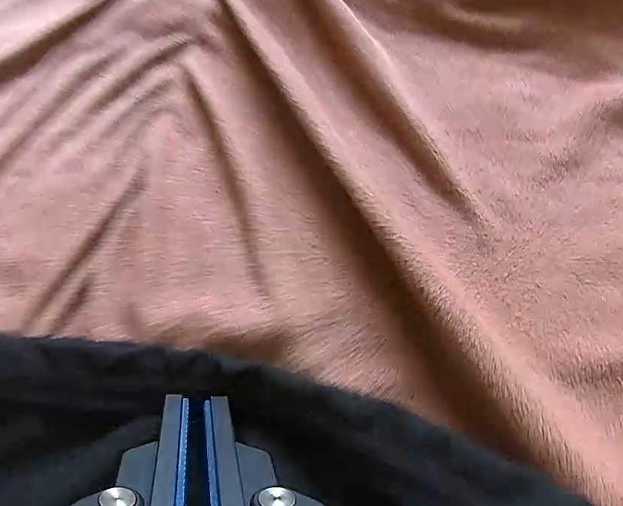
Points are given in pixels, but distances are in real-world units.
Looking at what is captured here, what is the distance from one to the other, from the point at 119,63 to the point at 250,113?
7.6 cm

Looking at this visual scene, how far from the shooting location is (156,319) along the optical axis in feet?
0.45

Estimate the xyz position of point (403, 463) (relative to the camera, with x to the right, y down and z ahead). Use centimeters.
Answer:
(2.3, 4.6, 10.1)

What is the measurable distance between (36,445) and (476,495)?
11.5cm

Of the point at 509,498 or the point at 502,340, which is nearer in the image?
the point at 509,498

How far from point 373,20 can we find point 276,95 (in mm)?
58

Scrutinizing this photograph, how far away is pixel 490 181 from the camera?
15.2 cm

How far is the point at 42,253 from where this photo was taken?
15.2 centimetres

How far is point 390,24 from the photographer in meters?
0.19

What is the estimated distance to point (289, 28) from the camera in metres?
0.19

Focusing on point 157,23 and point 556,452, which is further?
point 157,23

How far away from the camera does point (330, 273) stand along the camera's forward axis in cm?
14.2

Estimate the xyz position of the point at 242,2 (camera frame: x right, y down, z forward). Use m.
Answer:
(-0.025, -0.117, 0.204)

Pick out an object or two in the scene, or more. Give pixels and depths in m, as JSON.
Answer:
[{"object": "rust-brown fleece blanket", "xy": [349, 126], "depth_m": 0.165}, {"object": "black pants", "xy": [20, 433], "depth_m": 0.110}]

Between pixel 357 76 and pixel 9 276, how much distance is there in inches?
5.85

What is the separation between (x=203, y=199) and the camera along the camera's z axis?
158 millimetres

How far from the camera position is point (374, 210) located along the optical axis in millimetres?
147

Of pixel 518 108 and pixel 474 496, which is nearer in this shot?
pixel 474 496
